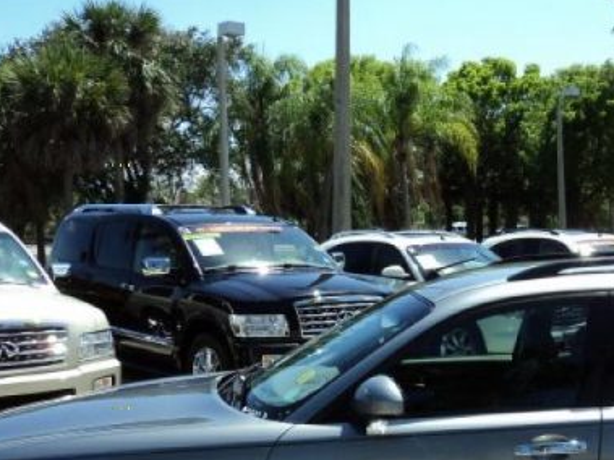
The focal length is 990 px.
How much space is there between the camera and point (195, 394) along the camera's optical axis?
4.15 meters

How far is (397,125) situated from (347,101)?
61.5 ft

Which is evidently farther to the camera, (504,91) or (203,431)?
(504,91)

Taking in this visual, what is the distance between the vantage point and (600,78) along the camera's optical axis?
42671mm

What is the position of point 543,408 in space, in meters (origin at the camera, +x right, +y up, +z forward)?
(0.84, -0.63, 3.43)

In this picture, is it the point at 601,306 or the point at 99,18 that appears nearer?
the point at 601,306

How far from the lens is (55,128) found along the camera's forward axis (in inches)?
1205

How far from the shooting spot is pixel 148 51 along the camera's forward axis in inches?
1335

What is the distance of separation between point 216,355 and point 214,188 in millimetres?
36098

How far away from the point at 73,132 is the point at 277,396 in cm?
2795

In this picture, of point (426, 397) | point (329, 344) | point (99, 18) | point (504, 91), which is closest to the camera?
point (426, 397)

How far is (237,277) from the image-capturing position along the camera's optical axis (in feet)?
31.1

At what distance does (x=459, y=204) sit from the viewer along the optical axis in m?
47.0

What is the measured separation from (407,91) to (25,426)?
102 ft

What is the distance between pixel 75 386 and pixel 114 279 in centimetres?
361

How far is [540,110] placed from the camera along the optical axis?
44.8m

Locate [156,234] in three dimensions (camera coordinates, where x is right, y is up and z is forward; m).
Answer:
(-1.52, -0.06, 10.49)

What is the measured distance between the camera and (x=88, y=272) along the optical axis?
11.4 m

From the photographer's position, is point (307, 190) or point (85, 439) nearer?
point (85, 439)

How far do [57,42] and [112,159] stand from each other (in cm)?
387

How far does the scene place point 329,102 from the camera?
109 feet

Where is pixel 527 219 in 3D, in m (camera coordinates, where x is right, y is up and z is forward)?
(10.78, 0.56, 48.10)

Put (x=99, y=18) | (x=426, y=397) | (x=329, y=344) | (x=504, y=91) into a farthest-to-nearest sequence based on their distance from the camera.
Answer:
(x=504, y=91)
(x=99, y=18)
(x=329, y=344)
(x=426, y=397)
